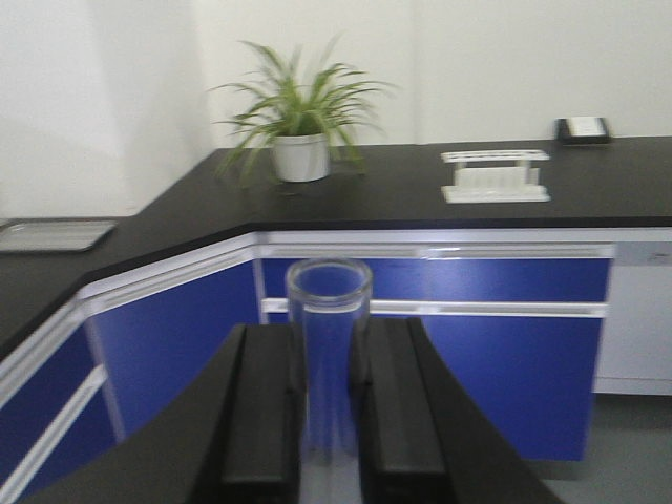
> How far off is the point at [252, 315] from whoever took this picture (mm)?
The point at [252, 315] sits about 1231mm away.
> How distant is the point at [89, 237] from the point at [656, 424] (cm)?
Approximately 160.5cm.
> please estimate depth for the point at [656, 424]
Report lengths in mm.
I'd say 1513mm.
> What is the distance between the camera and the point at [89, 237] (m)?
1.062m or so.
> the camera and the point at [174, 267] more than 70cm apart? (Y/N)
Y
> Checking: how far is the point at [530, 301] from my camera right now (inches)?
Approximately 46.1in.
